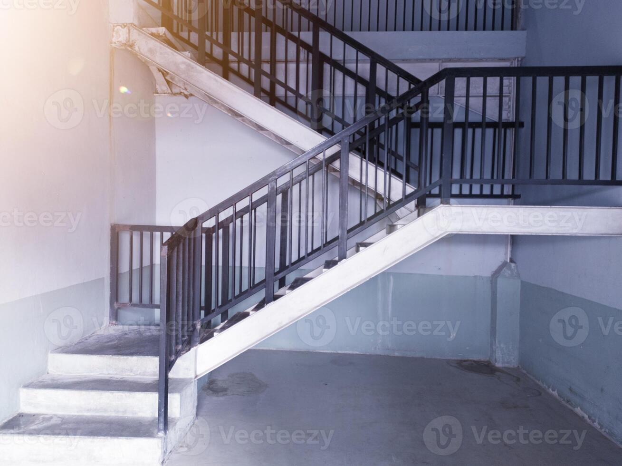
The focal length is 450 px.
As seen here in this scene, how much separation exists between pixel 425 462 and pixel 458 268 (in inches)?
117

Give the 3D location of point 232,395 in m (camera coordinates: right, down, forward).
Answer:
(-0.76, 1.57, 4.32)

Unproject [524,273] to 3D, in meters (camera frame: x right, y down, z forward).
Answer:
(2.53, 0.48, 5.31)

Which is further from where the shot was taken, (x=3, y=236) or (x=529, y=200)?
(x=529, y=200)

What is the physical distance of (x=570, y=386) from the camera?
423 centimetres

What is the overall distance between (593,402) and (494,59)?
402cm

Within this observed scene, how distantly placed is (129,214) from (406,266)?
11.2 ft

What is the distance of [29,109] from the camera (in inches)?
134

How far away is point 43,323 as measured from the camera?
11.6 ft

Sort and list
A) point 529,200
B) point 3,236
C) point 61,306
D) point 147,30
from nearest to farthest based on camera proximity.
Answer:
point 3,236
point 61,306
point 147,30
point 529,200

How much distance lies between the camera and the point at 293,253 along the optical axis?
230 inches

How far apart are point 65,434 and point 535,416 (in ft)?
12.4

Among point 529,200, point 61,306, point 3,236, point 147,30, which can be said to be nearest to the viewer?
point 3,236

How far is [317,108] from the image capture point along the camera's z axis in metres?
4.54

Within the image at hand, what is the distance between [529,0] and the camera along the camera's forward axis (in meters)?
5.36

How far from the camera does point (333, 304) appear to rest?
5738 millimetres

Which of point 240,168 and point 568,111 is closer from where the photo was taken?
point 568,111

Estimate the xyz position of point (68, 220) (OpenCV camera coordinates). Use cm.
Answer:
(-209, -11, 385)

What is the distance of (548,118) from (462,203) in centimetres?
207

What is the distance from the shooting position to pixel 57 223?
12.2 feet

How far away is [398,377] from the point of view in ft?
16.1

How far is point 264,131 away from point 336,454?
10.5 feet
